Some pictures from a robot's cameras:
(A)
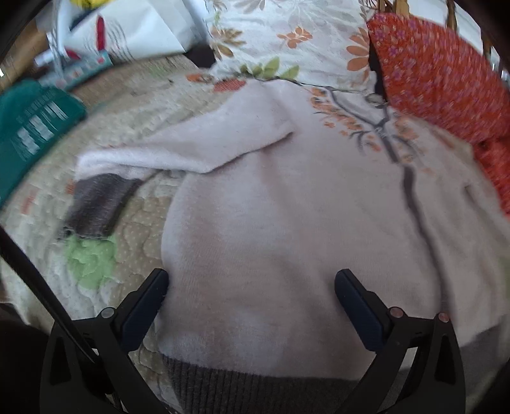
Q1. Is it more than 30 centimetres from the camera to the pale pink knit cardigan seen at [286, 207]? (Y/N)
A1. N

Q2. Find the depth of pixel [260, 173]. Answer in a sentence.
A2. It's roughly 18.1 centimetres from the lens.

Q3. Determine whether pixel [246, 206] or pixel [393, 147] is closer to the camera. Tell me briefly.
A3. Pixel [246, 206].

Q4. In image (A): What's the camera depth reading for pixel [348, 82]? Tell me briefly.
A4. 34.1 centimetres or so.

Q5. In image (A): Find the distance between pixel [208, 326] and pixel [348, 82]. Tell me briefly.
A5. roughly 51.0 centimetres

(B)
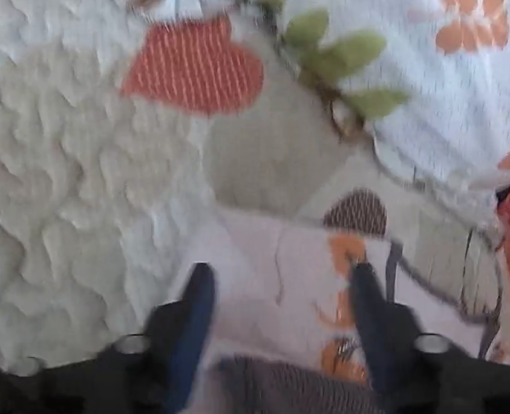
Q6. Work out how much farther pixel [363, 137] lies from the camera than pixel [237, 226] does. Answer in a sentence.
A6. It's 7.5 centimetres farther away.

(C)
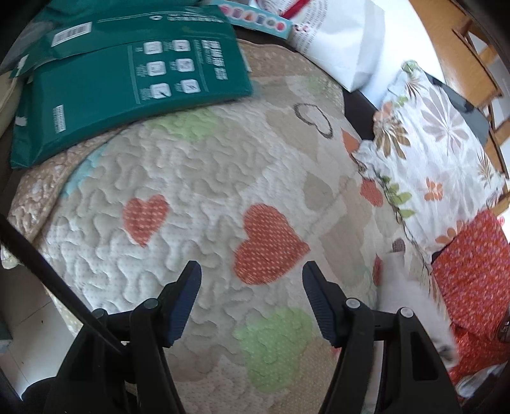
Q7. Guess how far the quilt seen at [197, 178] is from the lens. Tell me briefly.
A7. Maybe 19.0 centimetres.

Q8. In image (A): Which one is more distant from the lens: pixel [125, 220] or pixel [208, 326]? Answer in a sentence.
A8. Pixel [125, 220] is the more distant one.

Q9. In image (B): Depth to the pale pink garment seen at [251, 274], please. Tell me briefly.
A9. Depth: 20.3 centimetres.

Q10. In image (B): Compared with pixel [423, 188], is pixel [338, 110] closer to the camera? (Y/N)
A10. Y

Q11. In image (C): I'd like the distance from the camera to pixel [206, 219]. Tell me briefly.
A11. About 18.0 centimetres from the camera.

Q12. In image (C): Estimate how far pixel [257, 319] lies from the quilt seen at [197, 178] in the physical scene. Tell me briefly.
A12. roughly 14.8 centimetres

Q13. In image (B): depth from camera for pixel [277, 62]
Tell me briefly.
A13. 24.9 centimetres or so.

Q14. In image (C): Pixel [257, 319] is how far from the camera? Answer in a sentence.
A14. I'd estimate 16.2 centimetres.

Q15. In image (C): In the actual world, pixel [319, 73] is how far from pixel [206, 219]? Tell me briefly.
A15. Roughly 54.3 centimetres.

